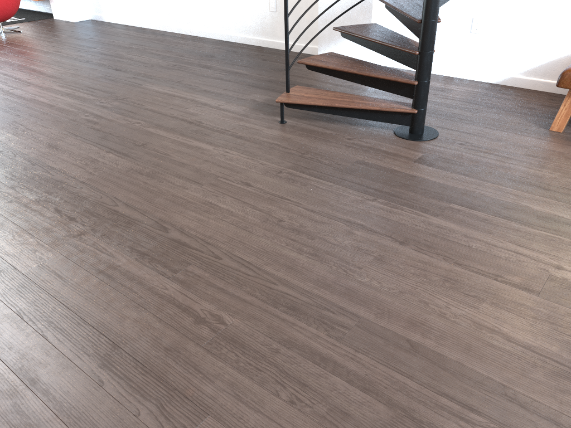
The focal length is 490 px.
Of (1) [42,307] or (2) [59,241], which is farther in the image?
(2) [59,241]

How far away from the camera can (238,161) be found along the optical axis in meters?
3.09

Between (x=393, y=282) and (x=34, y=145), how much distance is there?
2666 mm

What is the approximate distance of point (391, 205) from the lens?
8.47 ft

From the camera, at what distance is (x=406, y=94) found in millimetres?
3315

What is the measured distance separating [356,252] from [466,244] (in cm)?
51

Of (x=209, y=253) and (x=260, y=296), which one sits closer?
(x=260, y=296)

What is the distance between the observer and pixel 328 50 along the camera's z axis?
4967mm

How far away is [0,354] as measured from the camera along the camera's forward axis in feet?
5.73

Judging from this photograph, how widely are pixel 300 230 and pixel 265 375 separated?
89cm

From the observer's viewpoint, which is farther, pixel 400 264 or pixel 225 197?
pixel 225 197

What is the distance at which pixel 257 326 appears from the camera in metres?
1.84

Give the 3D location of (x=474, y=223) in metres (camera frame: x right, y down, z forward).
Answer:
(0.92, 0.05, 2.41)

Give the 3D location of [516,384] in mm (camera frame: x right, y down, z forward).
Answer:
(739, 546, 1584)

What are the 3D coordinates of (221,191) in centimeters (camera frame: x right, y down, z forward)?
(-36, -13, 276)

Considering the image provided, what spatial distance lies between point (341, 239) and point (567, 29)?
9.63 ft

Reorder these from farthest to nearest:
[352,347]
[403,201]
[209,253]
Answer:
1. [403,201]
2. [209,253]
3. [352,347]

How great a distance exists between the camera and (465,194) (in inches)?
105

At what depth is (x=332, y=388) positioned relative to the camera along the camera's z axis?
159 cm

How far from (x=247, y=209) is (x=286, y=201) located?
22 centimetres

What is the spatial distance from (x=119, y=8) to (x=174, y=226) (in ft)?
19.7

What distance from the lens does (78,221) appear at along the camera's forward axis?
252cm

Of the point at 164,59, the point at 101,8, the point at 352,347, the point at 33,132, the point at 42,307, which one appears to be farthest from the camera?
the point at 101,8
